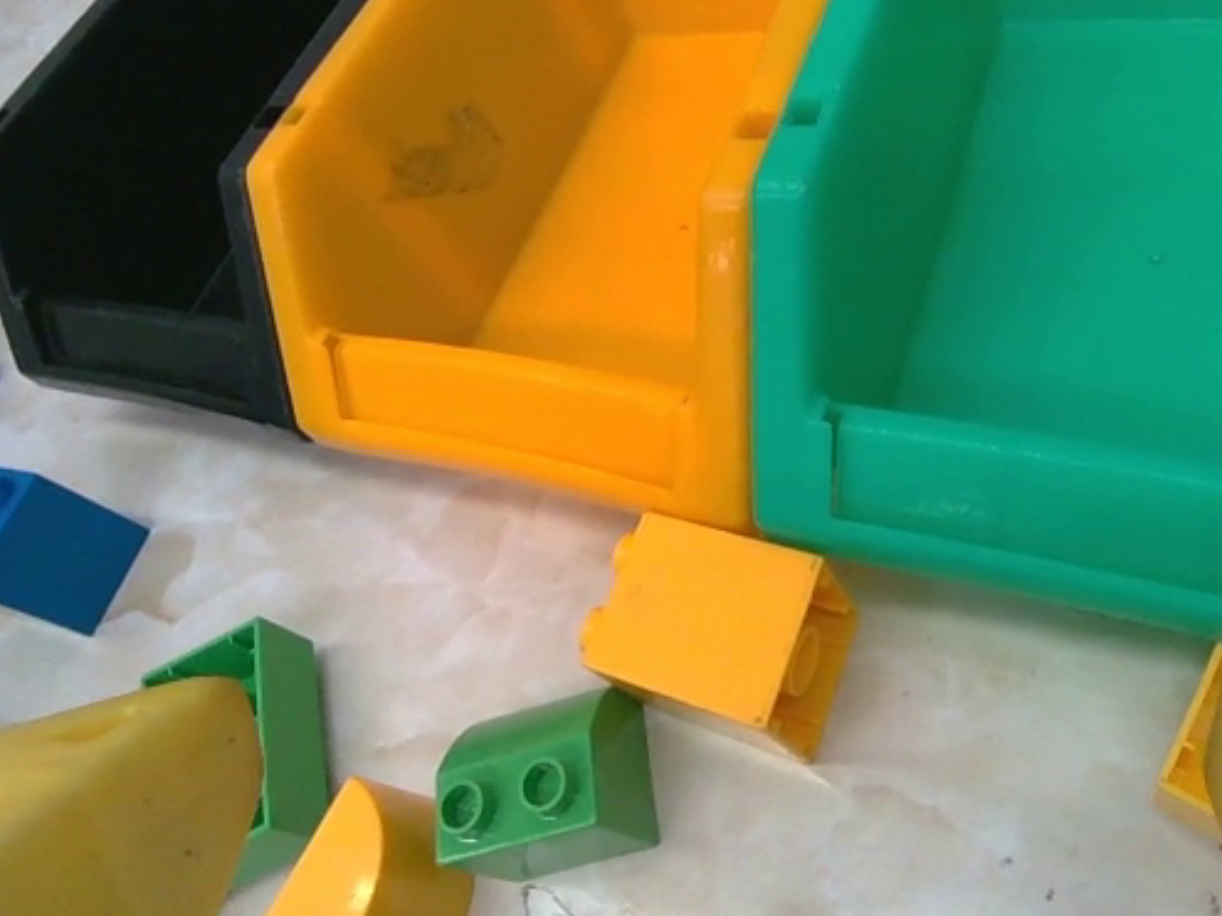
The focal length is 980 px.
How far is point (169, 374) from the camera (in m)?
0.26
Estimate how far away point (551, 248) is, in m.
0.28
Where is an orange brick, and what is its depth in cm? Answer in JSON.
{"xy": [717, 628], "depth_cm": 17.3}
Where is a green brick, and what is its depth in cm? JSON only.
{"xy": [544, 783], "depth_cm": 17.0}
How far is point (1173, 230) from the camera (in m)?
0.22
